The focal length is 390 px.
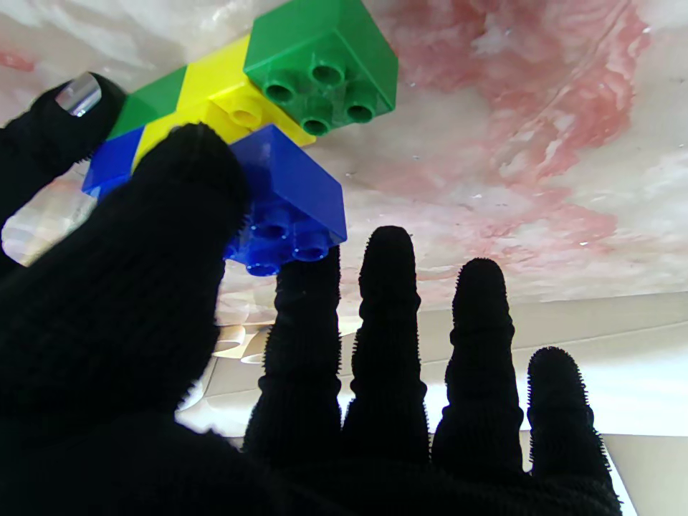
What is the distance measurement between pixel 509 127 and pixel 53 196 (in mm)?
261

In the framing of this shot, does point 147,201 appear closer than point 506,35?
Yes

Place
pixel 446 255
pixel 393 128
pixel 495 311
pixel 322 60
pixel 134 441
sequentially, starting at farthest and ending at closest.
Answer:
pixel 446 255
pixel 393 128
pixel 495 311
pixel 322 60
pixel 134 441

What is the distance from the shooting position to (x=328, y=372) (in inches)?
4.89

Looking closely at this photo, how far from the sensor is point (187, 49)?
0.131 metres

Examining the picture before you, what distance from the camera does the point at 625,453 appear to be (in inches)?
12.67

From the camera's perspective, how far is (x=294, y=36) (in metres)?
0.103

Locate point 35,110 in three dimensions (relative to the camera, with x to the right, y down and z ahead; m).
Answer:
(-0.099, -0.048, 0.132)

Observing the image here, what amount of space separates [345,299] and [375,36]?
359mm

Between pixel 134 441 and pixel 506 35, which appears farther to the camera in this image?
pixel 506 35

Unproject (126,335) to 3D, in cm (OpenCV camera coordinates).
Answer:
(-3.0, 1.1, 5.6)

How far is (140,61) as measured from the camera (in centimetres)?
13.8

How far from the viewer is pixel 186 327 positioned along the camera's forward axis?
2.43 inches

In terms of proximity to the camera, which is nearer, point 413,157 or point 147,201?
point 147,201

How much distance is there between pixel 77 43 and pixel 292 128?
75mm

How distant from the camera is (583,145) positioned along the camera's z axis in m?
0.159

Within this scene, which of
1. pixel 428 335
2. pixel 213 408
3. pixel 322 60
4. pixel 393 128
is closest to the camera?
pixel 322 60

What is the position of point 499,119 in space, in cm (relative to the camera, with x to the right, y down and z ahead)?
(6.0, -5.4, 14.9)

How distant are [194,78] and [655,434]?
1.349 feet

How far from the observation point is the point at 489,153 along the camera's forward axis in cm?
17.0

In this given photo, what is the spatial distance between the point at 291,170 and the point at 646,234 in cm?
24.3

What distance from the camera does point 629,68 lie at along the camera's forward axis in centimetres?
12.0
